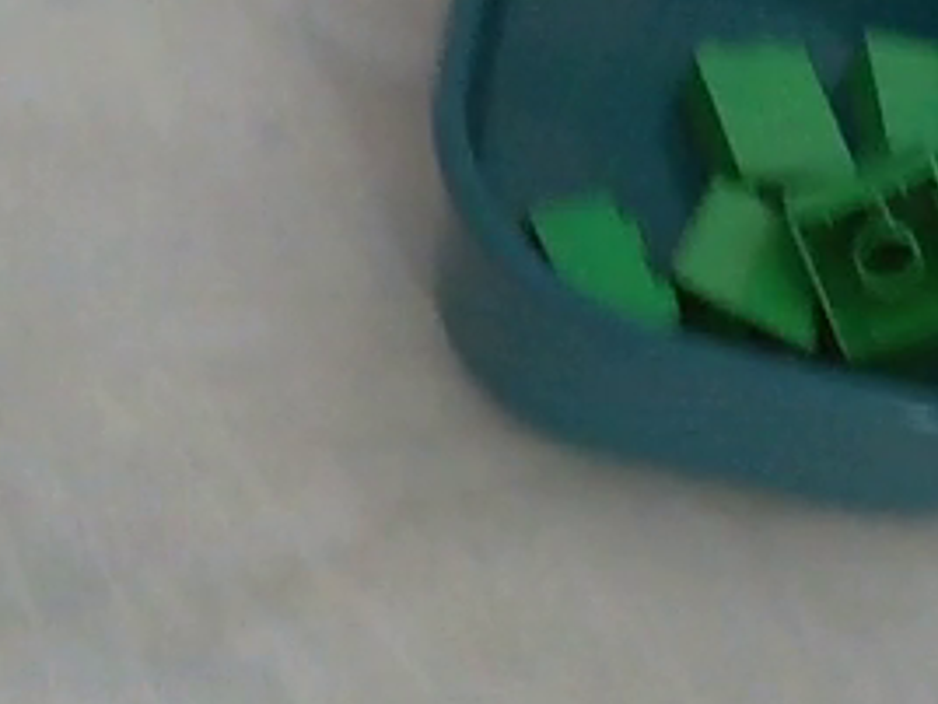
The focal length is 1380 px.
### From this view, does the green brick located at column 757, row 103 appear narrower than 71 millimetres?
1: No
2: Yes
2

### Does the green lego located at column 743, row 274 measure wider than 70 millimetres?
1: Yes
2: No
2

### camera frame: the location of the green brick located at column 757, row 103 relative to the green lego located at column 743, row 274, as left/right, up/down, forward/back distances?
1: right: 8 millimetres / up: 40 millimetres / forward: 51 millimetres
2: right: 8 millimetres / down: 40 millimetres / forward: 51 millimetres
1

